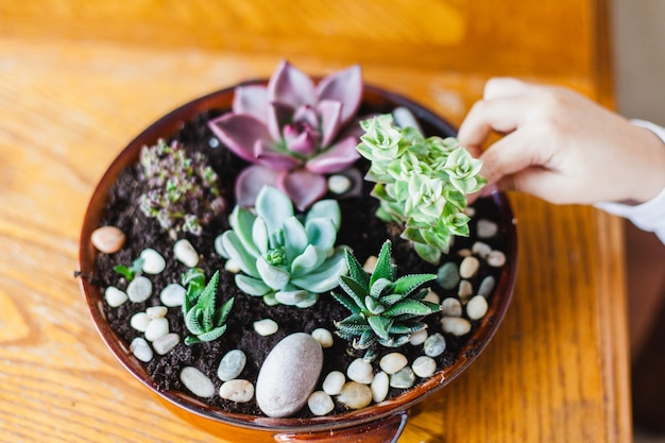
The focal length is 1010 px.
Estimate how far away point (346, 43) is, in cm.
71.0
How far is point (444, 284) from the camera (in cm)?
55.6
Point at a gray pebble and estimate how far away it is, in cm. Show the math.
Position in the image: (289, 375)
Opposite edges: (268, 415), (310, 335)
Size in the image = √((310 - 268)² + (415 - 335)²) = 90 px
Physical size ≈ 4.6 cm
Depth = focal length · physical size / size in the image = 1010 · 4.6 / 90 = 51.6 cm
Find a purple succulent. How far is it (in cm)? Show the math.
Position in the image: (292, 133)
Opposite edges: (236, 181), (361, 84)
Size in the image = √((361 - 236)² + (181 - 84)²) = 158 px
Physical size ≈ 9.1 cm
Depth = focal length · physical size / size in the image = 1010 · 9.1 / 158 = 58.2 cm
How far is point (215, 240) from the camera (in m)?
0.574
